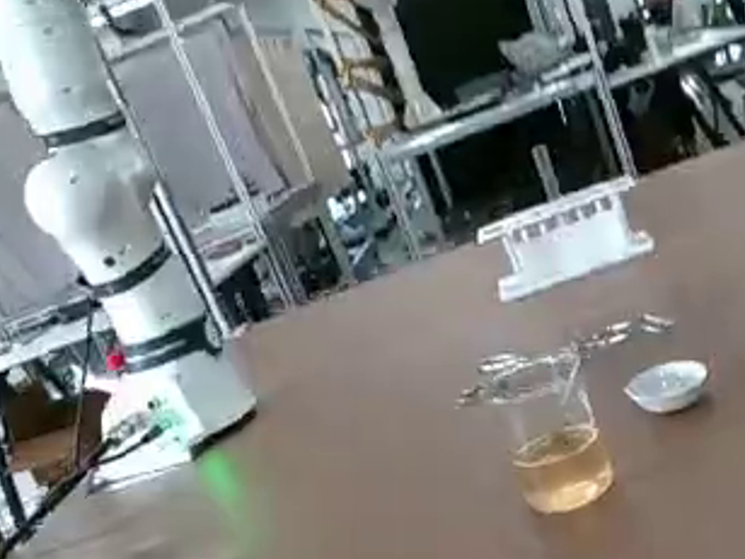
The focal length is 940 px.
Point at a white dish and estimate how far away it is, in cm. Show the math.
Location: (668, 388)
Endpoints: (627, 387), (705, 387)
Size in pixels = 705 - 627 = 78 px
Real size ≈ 6.6 cm
Depth = focal length × real size / size in pixels = 940 × 6.6 / 78 = 79.5 cm
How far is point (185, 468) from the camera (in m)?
1.155
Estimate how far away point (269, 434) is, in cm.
115.2
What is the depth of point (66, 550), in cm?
103.0
